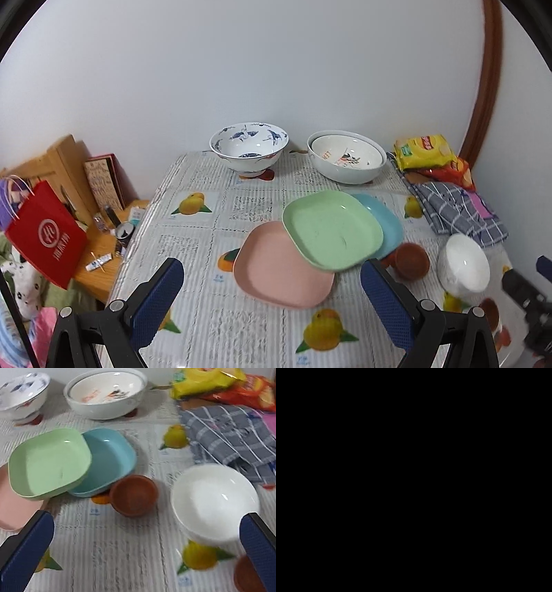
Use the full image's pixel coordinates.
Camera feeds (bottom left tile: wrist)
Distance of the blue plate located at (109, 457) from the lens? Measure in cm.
Approx. 40.9 cm

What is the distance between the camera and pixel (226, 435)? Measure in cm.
Approx. 39.3 cm

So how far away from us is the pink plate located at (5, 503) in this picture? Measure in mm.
Approx. 354 mm

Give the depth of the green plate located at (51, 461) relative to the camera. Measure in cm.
Approx. 36.9 cm

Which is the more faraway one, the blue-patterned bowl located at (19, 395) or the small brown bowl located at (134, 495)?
The blue-patterned bowl

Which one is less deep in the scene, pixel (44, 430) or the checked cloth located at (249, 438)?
The checked cloth located at (249, 438)

